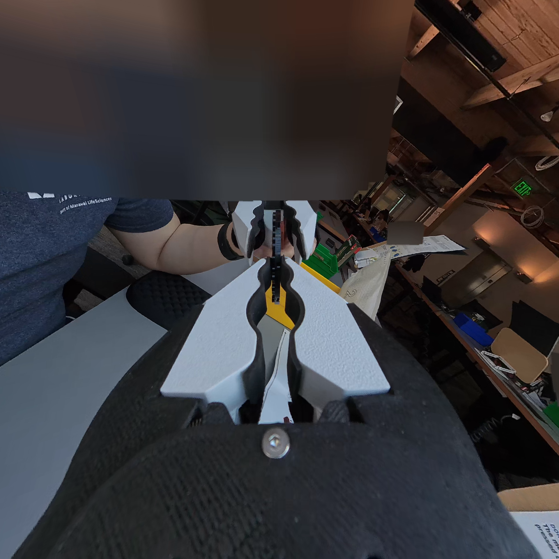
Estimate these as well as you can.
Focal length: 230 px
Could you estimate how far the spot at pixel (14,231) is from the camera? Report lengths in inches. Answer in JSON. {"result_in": 8.9}
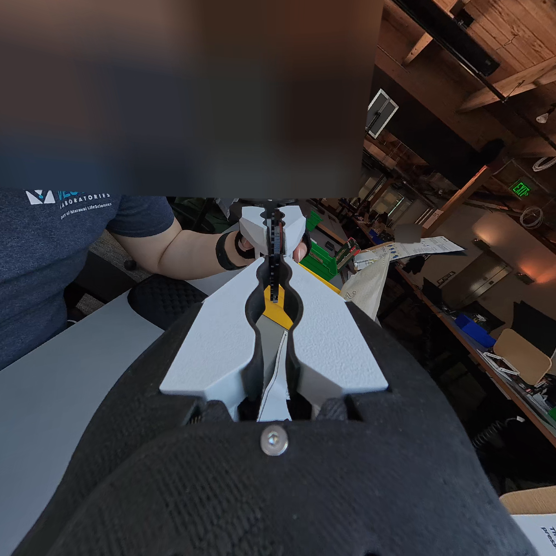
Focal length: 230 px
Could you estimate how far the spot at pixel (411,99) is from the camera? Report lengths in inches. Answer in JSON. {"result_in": 160.9}
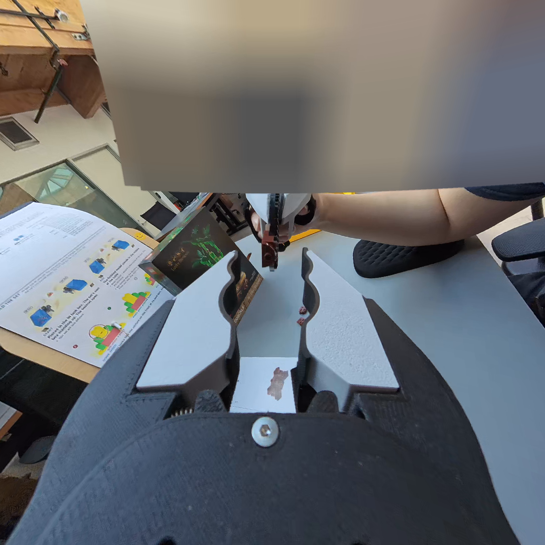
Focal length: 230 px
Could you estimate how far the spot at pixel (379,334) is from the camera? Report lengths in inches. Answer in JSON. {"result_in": 3.1}
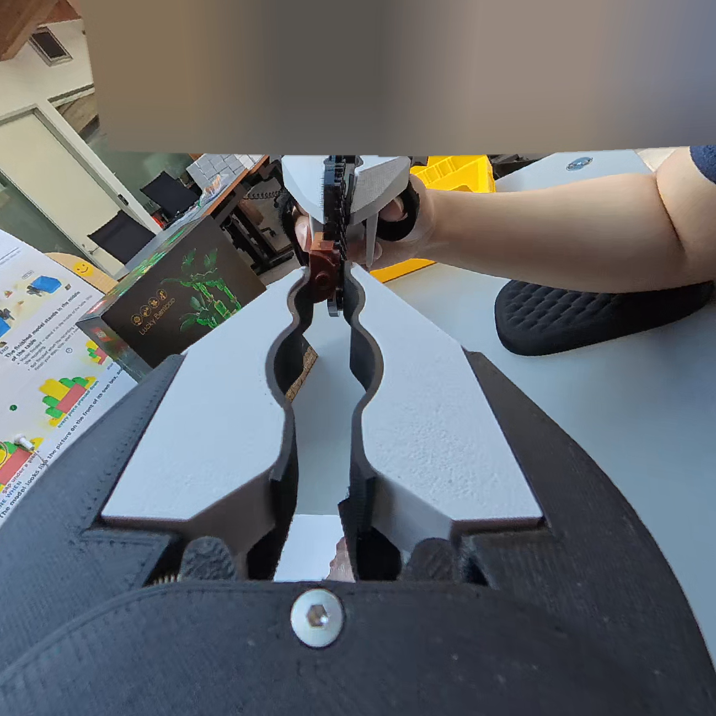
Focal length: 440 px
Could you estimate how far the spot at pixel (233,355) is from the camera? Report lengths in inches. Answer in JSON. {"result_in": 3.7}
